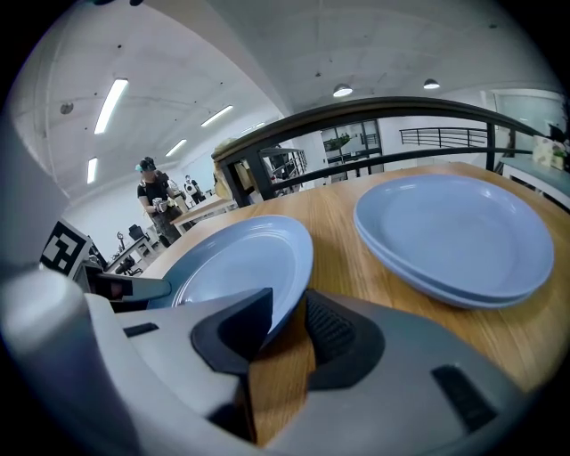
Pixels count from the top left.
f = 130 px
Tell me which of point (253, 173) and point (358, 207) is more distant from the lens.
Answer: Point (253, 173)
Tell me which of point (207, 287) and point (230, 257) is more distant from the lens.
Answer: Point (230, 257)
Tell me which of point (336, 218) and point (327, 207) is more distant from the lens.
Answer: Point (327, 207)
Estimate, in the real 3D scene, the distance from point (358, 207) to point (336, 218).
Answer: 61 millimetres
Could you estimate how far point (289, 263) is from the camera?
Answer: 148 millimetres
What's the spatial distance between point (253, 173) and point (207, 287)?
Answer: 496 millimetres
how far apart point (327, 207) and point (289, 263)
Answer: 173 millimetres
